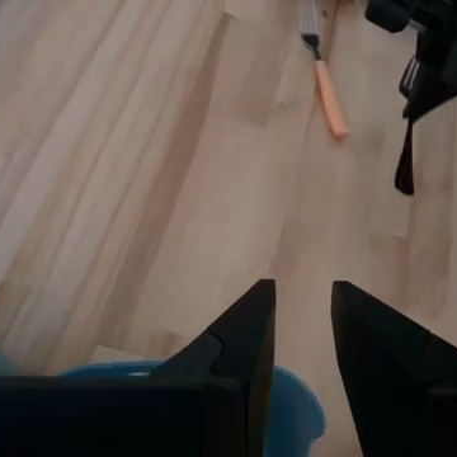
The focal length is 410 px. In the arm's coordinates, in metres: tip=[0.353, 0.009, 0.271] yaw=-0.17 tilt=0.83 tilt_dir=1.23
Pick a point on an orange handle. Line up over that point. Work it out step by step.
Orange handle: at (337, 122)
Spot straight below the gripper: (226, 397)
Offset right in the picture ≈ 0.110 m
Offset up in the picture ≈ 0.297 m
Picture right, in the arm's axes = (cos(yaw), sin(yaw)) = (cos(-0.17), sin(-0.17)) = (0.986, -0.169)
Picture up, in the arm's axes = (-sin(yaw), cos(yaw)) = (0.169, 0.986)
Move = offset right × picture right + offset up × picture up = 0.110 × (0.986, -0.169) + 0.297 × (0.169, 0.986) = (0.159, 0.274) m
Goal = tip + move = (0.353, 0.009) + (0.159, 0.274) = (0.512, 0.283) m
Distance to move = √(0.159² + 0.274²) = 0.317 m
Already lined up (within 0.02 m)? 0.317 ≥ 0.02, so no
